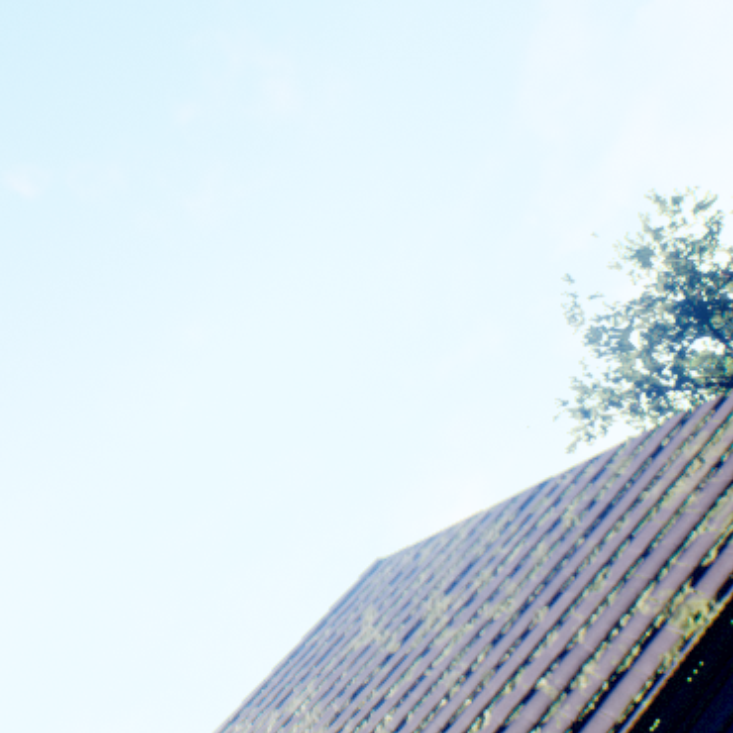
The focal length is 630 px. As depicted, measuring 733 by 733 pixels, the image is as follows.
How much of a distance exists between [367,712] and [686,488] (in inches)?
176

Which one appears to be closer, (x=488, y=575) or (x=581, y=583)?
(x=581, y=583)

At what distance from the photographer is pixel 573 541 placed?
786 cm

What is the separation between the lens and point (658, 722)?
16.7ft

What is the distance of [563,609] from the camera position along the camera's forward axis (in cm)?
698

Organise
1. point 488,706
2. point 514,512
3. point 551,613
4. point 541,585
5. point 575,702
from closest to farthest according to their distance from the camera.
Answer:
point 575,702, point 488,706, point 551,613, point 541,585, point 514,512

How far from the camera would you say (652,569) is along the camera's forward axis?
6.53 metres

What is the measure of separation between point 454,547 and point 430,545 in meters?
0.78

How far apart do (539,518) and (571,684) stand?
9.81 feet

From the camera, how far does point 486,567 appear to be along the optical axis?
8812 millimetres

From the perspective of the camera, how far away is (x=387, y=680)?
27.1 feet

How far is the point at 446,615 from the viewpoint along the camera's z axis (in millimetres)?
8539

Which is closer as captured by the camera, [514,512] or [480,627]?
[480,627]

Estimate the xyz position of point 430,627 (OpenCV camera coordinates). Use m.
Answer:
(0.75, 3.36, 8.57)

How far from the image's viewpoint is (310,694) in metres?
9.46

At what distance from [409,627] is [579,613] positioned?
293 cm

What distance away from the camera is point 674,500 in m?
7.17

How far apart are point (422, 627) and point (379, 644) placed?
87 centimetres

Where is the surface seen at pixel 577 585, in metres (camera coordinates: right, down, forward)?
(2.13, 2.28, 7.14)

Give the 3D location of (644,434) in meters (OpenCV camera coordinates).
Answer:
(3.43, 0.85, 8.72)

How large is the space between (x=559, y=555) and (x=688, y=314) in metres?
46.2

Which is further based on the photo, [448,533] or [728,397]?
[448,533]

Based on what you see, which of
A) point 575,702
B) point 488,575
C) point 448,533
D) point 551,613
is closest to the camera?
point 575,702
